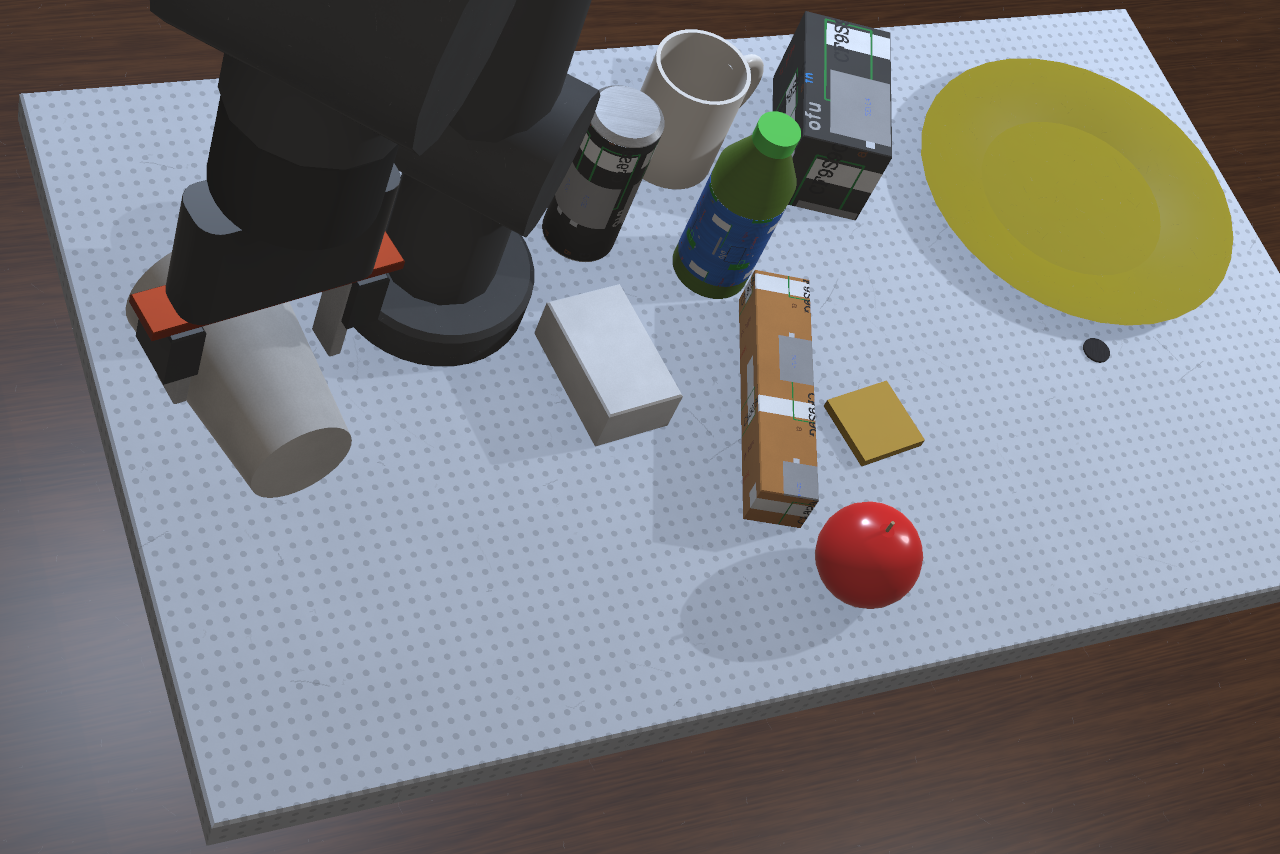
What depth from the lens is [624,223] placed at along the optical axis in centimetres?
150.4

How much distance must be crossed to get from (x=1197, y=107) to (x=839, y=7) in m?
0.573

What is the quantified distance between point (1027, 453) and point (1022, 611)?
0.433 feet

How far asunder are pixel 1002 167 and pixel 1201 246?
168 millimetres

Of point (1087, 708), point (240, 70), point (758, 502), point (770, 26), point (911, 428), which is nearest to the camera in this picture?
point (240, 70)

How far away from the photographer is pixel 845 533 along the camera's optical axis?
1.339m

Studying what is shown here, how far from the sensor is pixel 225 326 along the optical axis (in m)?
0.956

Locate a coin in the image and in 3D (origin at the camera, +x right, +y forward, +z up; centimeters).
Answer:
(1096, 350), at (34.1, 156.2, 5.7)

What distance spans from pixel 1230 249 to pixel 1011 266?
0.652 ft

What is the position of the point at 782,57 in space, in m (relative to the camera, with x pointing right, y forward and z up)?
(0.112, 1.642, 0.290)

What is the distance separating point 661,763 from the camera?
7.545 feet

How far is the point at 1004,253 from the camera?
5.173 ft

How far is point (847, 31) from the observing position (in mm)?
1567

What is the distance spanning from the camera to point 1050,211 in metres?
1.626

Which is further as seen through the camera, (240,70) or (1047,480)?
(1047,480)

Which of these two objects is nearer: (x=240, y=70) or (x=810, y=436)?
(x=240, y=70)

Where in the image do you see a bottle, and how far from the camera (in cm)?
(739, 209), 140.9 cm

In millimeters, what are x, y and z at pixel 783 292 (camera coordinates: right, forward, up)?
(100, 1460, 94)

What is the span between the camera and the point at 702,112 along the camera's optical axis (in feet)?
4.808
